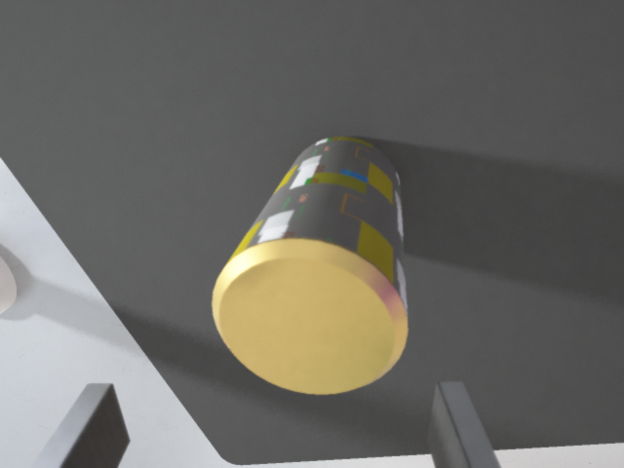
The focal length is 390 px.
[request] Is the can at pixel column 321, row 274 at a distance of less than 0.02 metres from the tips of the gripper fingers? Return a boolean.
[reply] false
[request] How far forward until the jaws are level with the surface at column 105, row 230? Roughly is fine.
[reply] 0.18 metres
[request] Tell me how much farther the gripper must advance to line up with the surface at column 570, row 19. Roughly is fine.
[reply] 0.13 metres
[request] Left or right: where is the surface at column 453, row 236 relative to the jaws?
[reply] right
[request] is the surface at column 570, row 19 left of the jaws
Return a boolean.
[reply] false
